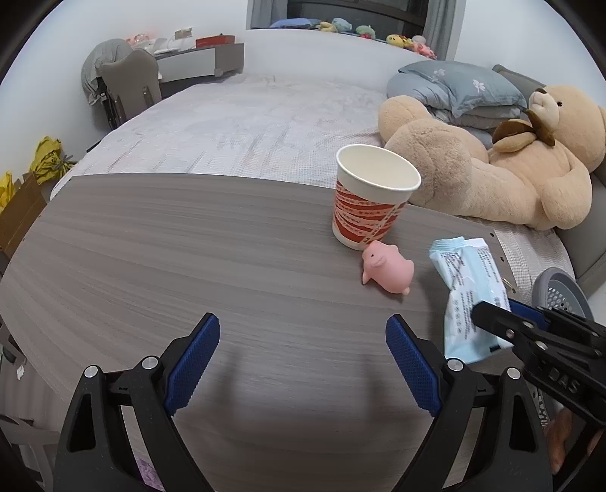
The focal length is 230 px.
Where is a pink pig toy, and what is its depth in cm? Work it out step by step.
Location: (386, 265)
Endpoints: (382, 287), (392, 244)
Span in pixels = sqrt((392 - 382)^2 + (287 - 244)^2) = 44 px
True span: about 3.6 cm
Distance from the camera = focal length * true span / span in pixels = 230 * 3.6 / 44 = 18.8 cm
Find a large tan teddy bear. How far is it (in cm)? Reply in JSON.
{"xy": [449, 158], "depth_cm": 29.9}
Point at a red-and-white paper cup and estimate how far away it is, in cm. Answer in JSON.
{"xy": [367, 185], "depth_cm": 15.2}
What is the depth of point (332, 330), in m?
0.166
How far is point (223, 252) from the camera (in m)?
0.201
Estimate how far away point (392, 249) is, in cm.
18.0
